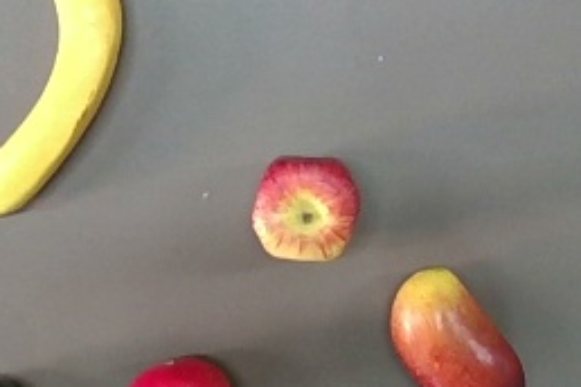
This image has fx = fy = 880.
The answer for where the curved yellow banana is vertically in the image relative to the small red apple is up.
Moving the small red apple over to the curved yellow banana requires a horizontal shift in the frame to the left.
